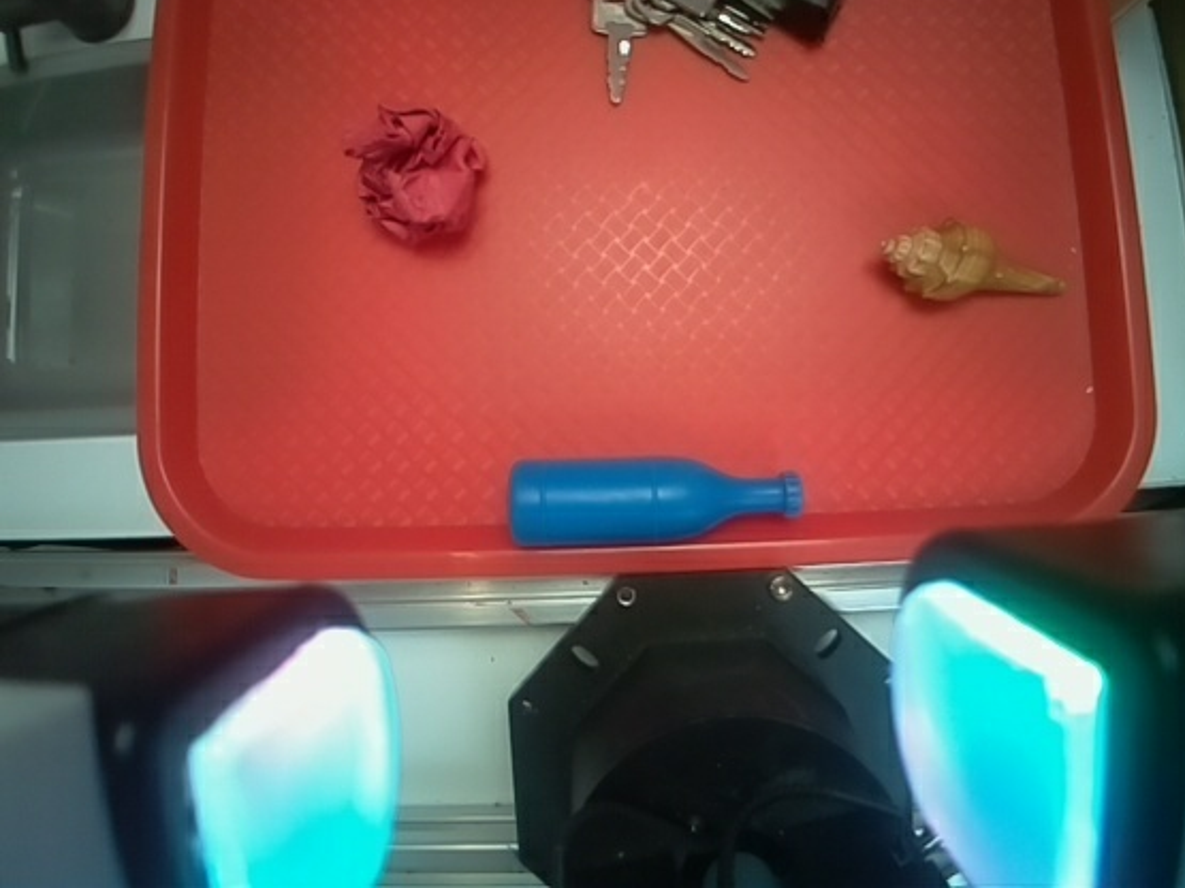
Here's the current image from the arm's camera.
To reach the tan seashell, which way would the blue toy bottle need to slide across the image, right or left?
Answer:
right
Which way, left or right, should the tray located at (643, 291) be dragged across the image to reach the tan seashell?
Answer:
right
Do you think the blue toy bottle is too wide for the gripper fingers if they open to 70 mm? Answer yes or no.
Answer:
no
